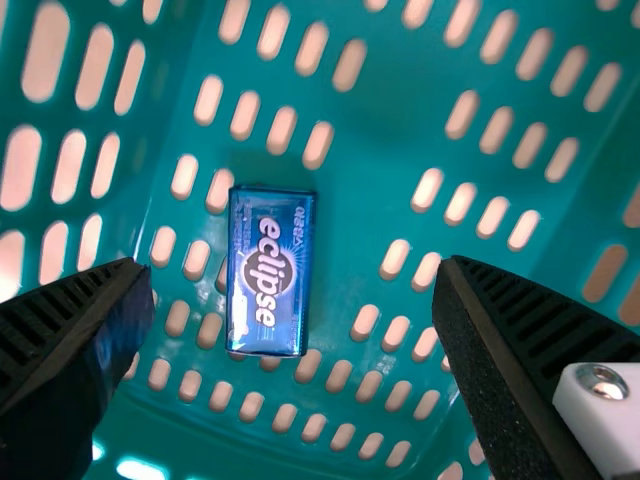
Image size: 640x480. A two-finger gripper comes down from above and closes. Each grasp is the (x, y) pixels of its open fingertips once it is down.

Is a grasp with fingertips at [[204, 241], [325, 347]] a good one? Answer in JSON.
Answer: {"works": true}

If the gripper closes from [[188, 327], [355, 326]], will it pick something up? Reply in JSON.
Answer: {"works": true}

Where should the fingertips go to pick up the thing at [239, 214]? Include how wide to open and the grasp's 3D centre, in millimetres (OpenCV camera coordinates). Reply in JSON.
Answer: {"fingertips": [[210, 261], [334, 270]], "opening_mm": 61, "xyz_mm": [-23, 16, 191]}

